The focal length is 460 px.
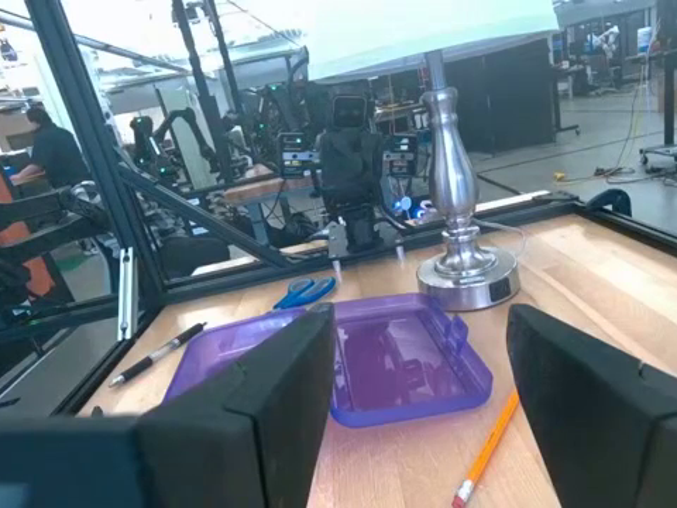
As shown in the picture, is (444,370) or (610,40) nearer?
(444,370)

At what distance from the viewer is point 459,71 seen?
450.7 cm

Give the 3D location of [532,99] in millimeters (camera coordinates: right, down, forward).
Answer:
(1970, -1571, 4456)

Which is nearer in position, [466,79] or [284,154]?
[284,154]

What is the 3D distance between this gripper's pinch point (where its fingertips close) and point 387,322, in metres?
0.438

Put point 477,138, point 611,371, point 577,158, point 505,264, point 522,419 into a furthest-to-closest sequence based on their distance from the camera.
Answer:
1. point 477,138
2. point 577,158
3. point 505,264
4. point 522,419
5. point 611,371

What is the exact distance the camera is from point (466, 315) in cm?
51.0

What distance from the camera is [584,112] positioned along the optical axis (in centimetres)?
439.5

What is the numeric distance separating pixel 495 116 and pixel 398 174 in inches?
174.80

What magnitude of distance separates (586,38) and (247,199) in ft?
13.252

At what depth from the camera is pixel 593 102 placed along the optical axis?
14.270 feet

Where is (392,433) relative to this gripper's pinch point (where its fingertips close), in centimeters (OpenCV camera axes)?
(2.2, 12.5, 25.4)

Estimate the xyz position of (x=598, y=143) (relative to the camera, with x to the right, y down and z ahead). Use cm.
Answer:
(257.2, -109.7, 427.1)

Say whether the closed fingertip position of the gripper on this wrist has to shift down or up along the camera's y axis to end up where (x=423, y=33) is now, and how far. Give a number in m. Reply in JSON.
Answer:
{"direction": "up", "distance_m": 0.227}

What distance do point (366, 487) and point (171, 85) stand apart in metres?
3.962

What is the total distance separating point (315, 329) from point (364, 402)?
0.340 meters

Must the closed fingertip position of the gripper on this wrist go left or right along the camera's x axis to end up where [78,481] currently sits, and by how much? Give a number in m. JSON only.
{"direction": "left", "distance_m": 0.041}

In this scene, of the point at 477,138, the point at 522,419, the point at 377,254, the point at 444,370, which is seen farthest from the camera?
the point at 477,138

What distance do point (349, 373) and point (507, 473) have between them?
193 millimetres

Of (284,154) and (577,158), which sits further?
(577,158)

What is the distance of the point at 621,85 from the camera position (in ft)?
13.796

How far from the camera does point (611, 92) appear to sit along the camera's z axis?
427.2cm

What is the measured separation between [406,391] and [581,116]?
193.76 inches

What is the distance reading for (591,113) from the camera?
172.36 inches

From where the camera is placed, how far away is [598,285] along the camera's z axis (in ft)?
1.620

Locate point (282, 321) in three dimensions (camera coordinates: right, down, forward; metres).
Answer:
(-0.064, 0.079, 0.549)

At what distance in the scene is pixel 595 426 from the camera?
0.068m
